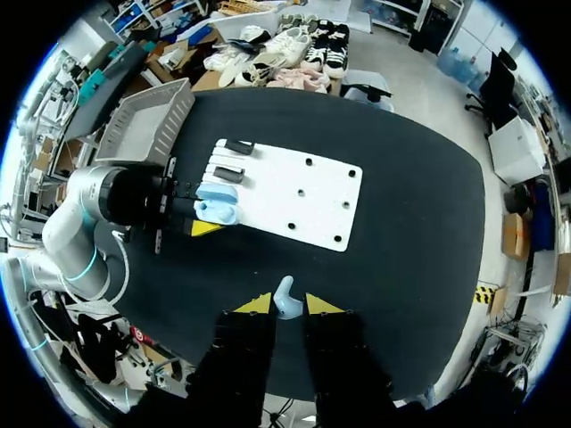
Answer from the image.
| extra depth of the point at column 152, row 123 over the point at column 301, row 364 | 98 mm |
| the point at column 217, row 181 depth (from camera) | 342 mm |
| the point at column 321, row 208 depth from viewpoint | 320 mm |
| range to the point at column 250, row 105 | 368 mm |
